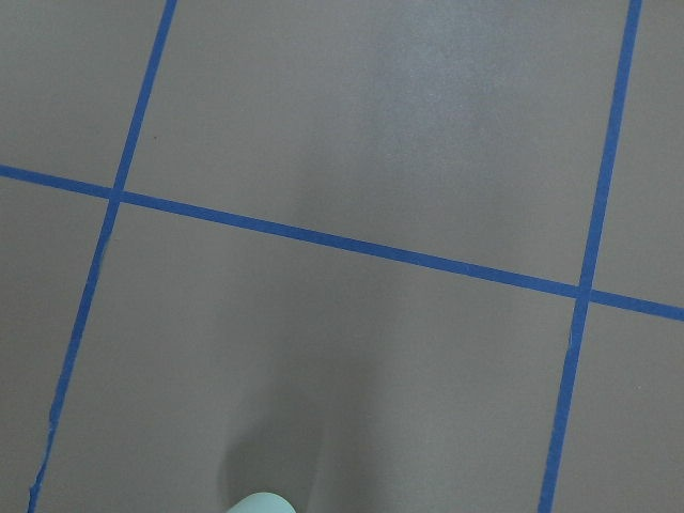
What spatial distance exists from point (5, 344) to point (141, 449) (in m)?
0.154

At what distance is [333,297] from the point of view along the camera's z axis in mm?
415

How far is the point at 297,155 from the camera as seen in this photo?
0.431m

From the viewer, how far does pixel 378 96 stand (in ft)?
1.415

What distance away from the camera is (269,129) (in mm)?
435

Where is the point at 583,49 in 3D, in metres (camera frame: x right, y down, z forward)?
(0.207, -0.176, 0.422)

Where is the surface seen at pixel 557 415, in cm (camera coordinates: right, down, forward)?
(17.1, 12.8, 39.1)

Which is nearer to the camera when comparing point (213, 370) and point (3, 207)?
point (213, 370)

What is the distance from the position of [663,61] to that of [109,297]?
1.692 feet

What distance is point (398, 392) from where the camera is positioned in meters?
0.402

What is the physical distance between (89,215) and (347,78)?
0.853 feet

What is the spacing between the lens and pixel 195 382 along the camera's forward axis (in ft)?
1.363

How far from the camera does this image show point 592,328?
397mm

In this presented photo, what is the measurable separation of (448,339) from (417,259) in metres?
0.071

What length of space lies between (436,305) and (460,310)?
0.020 metres

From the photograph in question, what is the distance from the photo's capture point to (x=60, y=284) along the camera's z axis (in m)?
0.434

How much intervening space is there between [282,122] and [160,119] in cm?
11.1

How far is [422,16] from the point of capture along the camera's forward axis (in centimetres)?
43.6

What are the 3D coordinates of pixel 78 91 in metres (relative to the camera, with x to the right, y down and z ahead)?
(-0.243, -0.151, 0.453)

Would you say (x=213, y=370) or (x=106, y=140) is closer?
(x=213, y=370)

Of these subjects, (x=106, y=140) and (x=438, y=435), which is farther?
(x=106, y=140)
